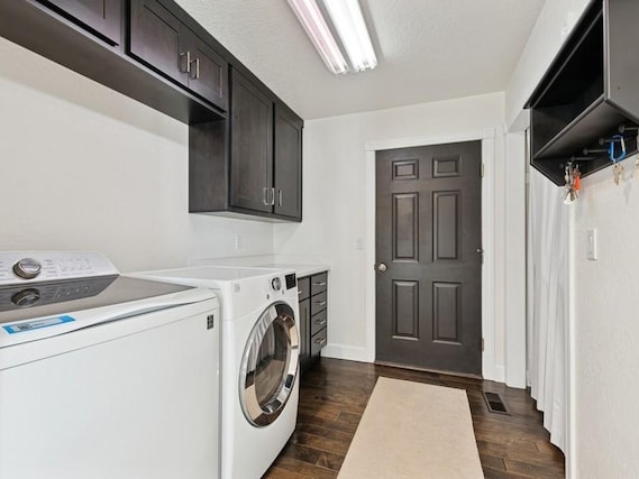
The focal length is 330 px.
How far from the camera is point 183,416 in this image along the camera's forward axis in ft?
3.68

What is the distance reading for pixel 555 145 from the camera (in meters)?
1.27

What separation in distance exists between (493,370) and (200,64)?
10.2ft

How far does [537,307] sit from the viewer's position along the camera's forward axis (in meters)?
2.26

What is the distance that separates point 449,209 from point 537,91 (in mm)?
1589

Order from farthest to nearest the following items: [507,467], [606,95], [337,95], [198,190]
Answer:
[337,95] > [198,190] > [507,467] > [606,95]

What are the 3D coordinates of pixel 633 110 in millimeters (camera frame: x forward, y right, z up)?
(829, 785, 323)

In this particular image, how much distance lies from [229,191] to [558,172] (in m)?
1.79

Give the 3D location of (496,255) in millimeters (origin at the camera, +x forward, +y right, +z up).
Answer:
(2721, 1465, -130)

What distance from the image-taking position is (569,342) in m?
1.49

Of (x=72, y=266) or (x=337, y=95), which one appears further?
(x=337, y=95)

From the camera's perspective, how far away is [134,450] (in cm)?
92

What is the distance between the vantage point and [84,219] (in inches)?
61.6

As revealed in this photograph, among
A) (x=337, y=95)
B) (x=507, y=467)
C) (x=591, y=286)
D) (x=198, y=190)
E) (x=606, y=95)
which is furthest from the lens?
(x=337, y=95)

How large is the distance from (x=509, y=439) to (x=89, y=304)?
87.7 inches

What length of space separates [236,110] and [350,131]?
52.6 inches

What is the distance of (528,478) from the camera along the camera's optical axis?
1580 millimetres

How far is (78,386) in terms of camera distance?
2.56ft

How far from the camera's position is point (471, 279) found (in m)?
2.80

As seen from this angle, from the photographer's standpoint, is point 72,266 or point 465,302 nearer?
point 72,266

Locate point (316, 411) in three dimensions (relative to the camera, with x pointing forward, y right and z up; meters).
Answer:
(2.18, -0.02, -1.15)

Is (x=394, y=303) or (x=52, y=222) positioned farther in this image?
(x=394, y=303)

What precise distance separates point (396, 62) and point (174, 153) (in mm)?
1619
